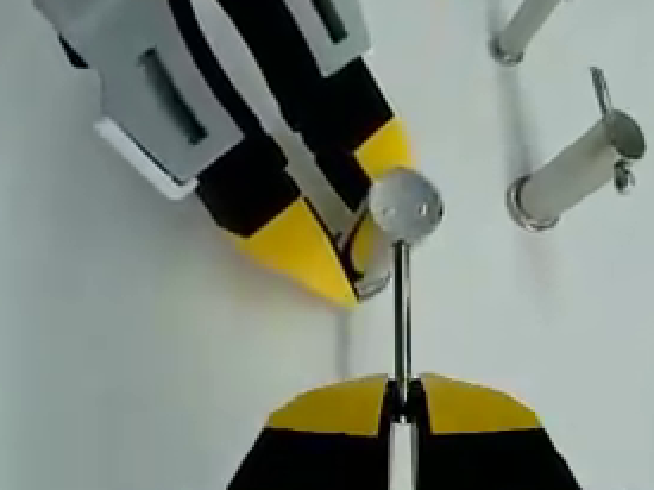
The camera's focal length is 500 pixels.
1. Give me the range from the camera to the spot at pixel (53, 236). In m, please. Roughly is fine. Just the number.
0.17
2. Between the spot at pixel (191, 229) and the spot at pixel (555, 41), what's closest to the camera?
spot at pixel (191, 229)
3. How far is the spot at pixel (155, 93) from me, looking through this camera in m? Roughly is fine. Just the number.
0.12
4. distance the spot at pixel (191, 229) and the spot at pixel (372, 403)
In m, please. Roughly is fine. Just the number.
0.10
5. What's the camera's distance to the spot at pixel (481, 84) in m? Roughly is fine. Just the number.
0.22
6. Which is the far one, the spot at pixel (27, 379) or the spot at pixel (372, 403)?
spot at pixel (27, 379)
